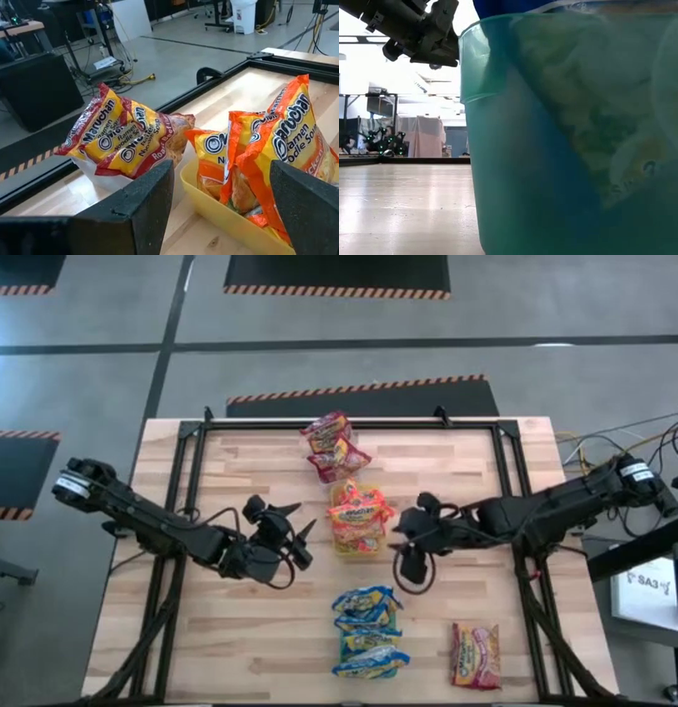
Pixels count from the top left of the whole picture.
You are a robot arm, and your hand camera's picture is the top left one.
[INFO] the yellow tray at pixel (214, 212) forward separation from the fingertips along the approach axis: 5 inches
